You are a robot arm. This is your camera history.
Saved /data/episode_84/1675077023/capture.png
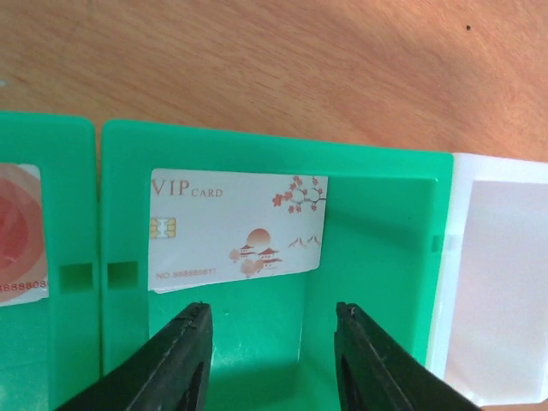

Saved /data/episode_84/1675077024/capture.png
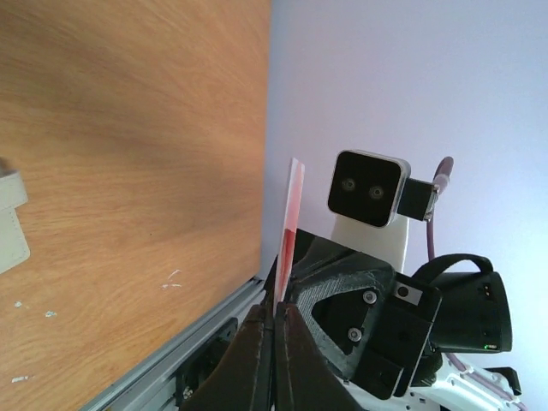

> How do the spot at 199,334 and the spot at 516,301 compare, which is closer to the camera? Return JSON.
{"estimate": "spot at 199,334"}
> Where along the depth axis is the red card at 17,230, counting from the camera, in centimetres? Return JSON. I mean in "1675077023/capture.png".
{"estimate_cm": 12.3}
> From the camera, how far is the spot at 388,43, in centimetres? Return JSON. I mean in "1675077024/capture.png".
{"estimate_cm": 72.9}
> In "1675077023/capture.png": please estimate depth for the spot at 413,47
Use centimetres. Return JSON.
{"estimate_cm": 21.3}
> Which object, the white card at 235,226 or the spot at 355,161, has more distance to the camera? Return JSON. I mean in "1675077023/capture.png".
{"estimate": "white card at 235,226"}
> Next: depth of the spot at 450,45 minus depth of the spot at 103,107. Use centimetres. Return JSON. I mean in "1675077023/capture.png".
{"estimate_cm": 8.8}
